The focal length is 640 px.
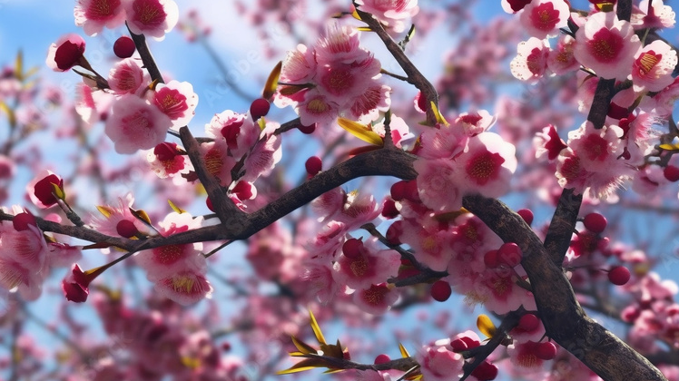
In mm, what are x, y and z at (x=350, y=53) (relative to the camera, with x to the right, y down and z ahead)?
(34, -429, 1981)

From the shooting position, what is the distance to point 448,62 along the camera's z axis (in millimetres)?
7890

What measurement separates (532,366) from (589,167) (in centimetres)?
76

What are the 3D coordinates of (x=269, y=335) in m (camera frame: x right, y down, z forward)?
(-0.69, 1.42, 6.22)

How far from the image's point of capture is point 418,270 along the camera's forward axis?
2.25 meters

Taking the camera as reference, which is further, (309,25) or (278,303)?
(309,25)

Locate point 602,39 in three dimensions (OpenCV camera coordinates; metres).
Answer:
(0.85, -0.49, 2.11)

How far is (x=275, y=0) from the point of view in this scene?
924cm

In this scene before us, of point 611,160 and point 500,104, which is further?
point 500,104

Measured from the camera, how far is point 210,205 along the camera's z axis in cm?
209

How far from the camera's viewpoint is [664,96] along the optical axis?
7.52 feet

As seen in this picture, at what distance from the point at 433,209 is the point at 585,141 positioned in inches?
24.7

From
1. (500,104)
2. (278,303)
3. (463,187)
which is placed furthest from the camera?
(500,104)

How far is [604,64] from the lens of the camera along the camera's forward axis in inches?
82.4

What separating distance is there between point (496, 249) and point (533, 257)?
0.12m

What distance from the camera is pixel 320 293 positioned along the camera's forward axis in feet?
7.37

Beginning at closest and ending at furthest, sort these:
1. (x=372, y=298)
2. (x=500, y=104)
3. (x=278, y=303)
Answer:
1. (x=372, y=298)
2. (x=278, y=303)
3. (x=500, y=104)

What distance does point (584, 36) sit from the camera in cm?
211

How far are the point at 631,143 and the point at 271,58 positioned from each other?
798 cm

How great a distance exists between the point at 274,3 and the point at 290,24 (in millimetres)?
579

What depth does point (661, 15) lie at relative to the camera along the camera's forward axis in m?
2.40

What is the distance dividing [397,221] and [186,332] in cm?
329

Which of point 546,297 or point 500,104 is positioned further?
point 500,104
